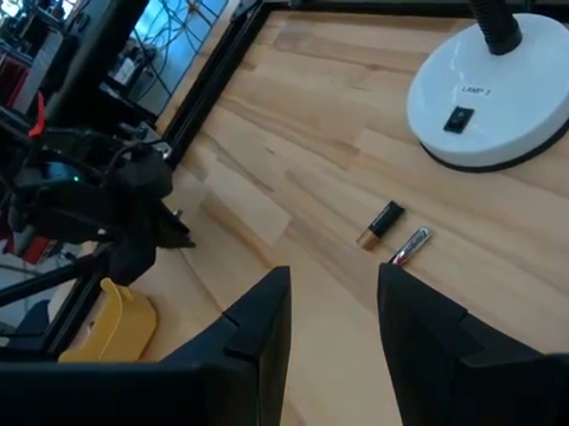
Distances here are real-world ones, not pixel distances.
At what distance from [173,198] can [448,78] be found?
1.463ft

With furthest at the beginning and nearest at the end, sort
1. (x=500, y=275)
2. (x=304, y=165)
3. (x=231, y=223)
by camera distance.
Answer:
(x=231, y=223) > (x=304, y=165) > (x=500, y=275)

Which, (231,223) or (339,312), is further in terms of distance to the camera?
(231,223)

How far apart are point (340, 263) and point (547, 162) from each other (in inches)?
7.08

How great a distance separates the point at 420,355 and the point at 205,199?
1.642ft

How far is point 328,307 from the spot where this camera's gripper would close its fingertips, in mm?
247

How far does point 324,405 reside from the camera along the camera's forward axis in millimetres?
313

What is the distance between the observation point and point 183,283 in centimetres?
51.3

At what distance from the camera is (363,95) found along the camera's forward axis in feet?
1.37

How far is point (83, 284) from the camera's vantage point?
69.1cm

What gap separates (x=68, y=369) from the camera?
0.04 metres

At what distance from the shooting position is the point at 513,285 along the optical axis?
25.3cm

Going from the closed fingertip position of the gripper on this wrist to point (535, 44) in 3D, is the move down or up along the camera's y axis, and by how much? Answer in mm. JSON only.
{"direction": "up", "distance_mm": 142}

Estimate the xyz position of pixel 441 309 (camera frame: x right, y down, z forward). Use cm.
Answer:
(3.1, 1.9, 7.6)

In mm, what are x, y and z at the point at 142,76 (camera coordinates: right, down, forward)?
(-1201, -1161, 3271)

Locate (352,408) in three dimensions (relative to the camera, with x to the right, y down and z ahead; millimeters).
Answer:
(53, 152, 296)

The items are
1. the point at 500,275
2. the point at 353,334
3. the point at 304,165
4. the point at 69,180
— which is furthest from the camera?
the point at 304,165

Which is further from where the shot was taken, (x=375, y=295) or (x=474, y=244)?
(x=375, y=295)

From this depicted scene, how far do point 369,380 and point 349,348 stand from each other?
0.100 feet

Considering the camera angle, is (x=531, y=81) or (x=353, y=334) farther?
(x=353, y=334)

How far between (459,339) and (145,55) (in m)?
3.79

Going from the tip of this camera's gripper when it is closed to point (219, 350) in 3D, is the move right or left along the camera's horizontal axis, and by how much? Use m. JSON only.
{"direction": "left", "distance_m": 0.023}

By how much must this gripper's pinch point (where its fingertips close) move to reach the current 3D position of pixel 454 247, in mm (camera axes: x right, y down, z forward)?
(117, 7, 180)

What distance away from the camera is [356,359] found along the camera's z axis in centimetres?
30.9

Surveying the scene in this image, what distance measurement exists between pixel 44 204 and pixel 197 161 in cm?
29.2

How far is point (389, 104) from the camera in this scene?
1.268 feet

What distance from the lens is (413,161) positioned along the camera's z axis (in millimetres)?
343
